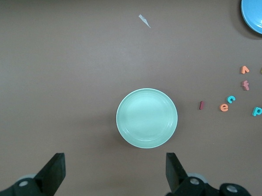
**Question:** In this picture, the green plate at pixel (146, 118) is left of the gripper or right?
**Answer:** Right, no doubt.

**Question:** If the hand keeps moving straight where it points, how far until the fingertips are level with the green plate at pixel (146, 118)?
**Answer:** Approximately 40.1 centimeters.

